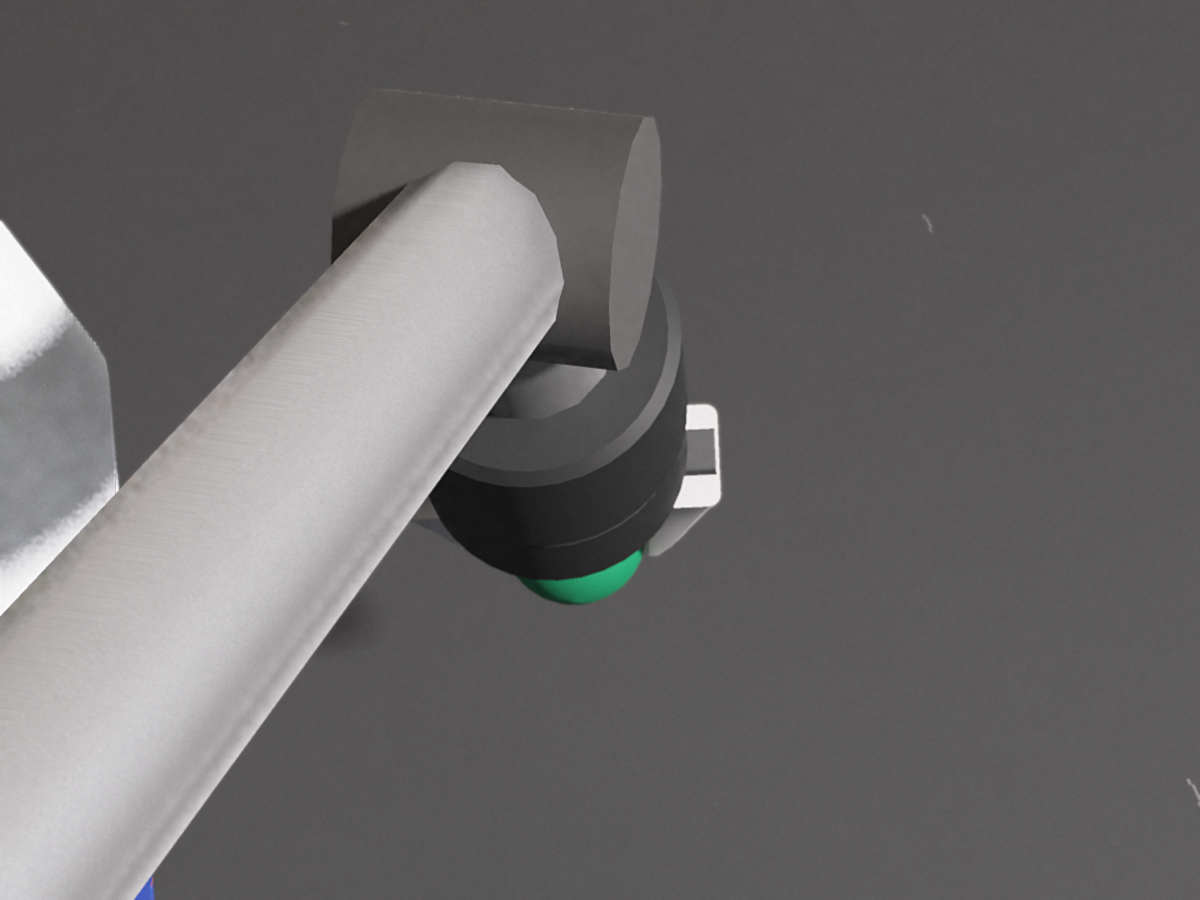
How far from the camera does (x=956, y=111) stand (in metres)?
1.352

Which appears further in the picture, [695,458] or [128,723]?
[695,458]

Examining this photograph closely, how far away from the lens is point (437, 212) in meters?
0.616

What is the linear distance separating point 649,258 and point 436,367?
0.124 m

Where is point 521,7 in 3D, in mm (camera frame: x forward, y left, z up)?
(1442, 37, 209)

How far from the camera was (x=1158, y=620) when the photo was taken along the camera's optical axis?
40.25 inches

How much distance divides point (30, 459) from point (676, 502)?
0.218 metres

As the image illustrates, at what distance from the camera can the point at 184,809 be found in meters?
0.455

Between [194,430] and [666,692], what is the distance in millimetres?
479

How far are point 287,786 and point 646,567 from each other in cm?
16.6

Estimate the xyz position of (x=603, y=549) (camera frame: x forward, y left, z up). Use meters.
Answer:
(0.795, -0.001, -0.026)

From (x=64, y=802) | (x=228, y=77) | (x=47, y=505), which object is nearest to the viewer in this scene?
(x=64, y=802)

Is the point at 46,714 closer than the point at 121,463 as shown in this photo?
Yes

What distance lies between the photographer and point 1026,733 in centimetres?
96.9

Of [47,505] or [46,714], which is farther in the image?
[47,505]

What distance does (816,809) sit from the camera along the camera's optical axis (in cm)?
93.5

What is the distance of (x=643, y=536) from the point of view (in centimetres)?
80.7

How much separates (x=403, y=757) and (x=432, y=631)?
68 millimetres

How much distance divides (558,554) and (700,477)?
59mm

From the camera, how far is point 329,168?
4.258 ft

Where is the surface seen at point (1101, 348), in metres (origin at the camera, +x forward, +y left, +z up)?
(1.176, -0.193, 0.039)

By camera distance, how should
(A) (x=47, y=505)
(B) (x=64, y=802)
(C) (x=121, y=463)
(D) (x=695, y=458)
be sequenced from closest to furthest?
(B) (x=64, y=802), (A) (x=47, y=505), (D) (x=695, y=458), (C) (x=121, y=463)

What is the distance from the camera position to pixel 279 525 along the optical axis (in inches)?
19.66
